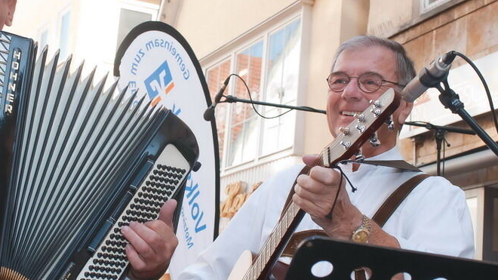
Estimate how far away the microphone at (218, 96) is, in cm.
478.9
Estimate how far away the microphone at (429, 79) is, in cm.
234.0
